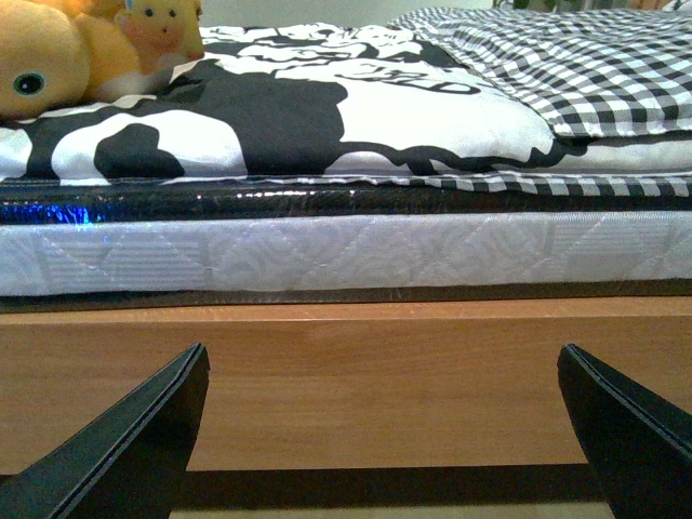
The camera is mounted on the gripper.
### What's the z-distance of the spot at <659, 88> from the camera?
31.6 cm

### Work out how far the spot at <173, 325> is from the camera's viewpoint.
28.1 cm

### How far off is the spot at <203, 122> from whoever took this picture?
29.4 cm

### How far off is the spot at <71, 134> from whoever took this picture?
27.9 cm

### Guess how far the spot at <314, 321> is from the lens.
28.5 cm

